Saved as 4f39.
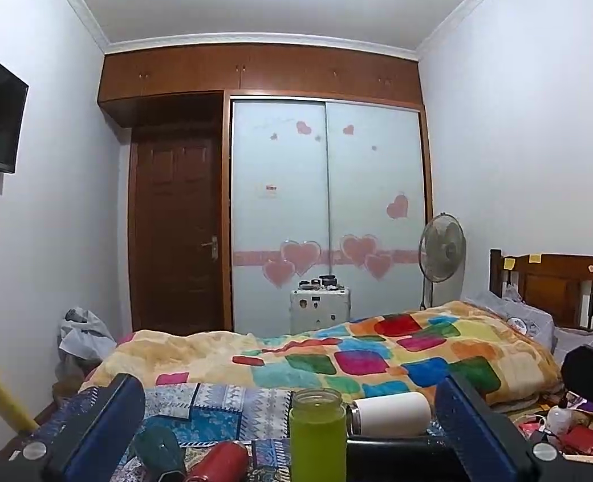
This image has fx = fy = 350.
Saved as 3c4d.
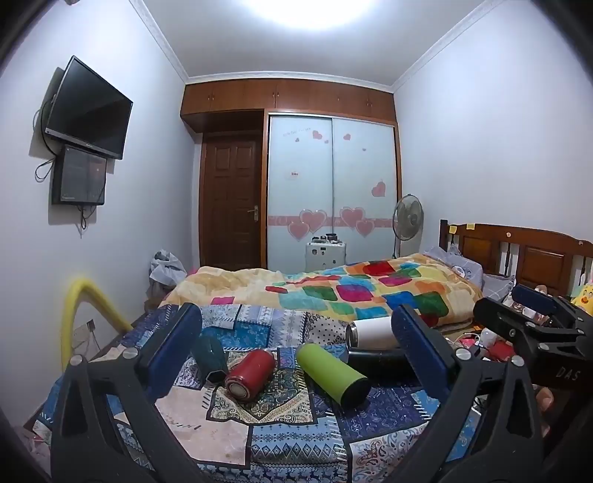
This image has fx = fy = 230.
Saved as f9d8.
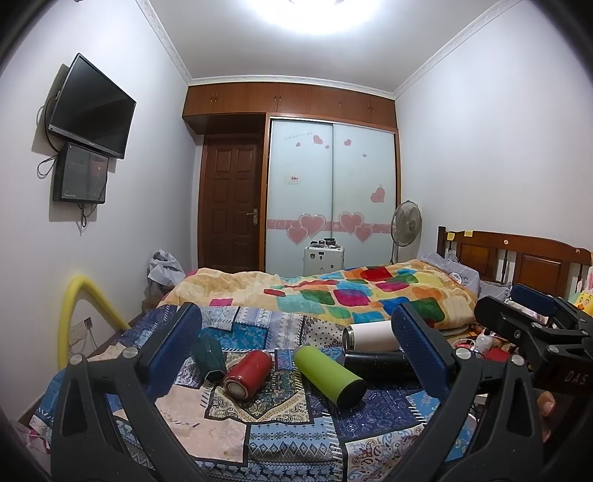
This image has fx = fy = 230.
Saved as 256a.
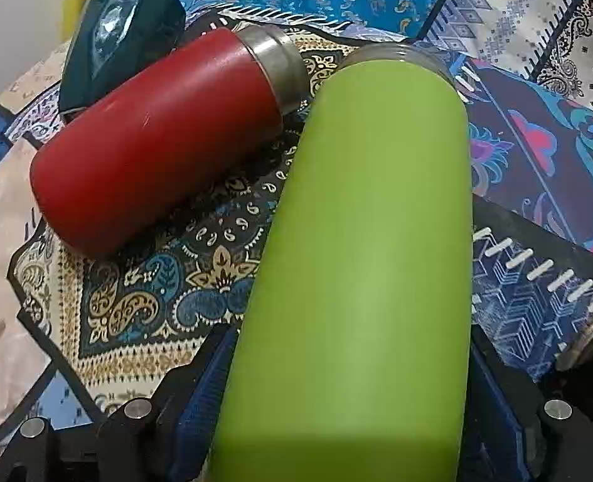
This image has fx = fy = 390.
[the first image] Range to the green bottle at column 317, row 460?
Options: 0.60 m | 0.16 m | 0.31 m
0.31 m
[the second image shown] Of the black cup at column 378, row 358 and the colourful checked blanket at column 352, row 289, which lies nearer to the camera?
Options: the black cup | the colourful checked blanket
the black cup
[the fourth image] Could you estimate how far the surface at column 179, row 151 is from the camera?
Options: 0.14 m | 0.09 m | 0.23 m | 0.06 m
0.14 m
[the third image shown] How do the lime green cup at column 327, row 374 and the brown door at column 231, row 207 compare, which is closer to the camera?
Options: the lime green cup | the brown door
the lime green cup
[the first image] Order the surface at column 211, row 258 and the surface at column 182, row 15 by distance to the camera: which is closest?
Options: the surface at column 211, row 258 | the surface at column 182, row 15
the surface at column 182, row 15
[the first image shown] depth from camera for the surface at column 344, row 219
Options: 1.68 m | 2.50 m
2.50 m
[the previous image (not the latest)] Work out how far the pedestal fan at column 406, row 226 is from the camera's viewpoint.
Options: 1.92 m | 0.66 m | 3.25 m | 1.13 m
1.92 m
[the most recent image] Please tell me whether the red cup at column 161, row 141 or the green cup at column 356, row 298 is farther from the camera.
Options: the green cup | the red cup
the red cup
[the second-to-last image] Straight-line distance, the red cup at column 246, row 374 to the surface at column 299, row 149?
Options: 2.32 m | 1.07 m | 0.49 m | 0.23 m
2.32 m
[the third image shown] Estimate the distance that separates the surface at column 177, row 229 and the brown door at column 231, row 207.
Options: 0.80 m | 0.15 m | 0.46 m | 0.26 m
0.80 m
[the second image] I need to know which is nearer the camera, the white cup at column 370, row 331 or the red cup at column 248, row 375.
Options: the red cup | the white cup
the red cup
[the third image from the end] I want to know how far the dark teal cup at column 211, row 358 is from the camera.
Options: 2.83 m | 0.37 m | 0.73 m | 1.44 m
0.37 m
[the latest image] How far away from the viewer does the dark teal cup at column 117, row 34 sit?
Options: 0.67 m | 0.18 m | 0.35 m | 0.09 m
0.18 m
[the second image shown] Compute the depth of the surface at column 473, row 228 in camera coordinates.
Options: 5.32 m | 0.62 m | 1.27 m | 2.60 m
1.27 m
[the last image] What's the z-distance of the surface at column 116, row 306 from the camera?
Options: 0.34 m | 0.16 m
0.16 m
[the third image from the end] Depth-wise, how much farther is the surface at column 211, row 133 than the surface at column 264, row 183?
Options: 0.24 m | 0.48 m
0.48 m
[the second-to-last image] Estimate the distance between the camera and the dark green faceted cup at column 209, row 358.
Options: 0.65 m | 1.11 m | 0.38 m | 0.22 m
0.38 m
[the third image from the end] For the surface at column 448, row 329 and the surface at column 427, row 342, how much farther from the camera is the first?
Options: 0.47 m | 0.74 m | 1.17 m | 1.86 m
0.74 m
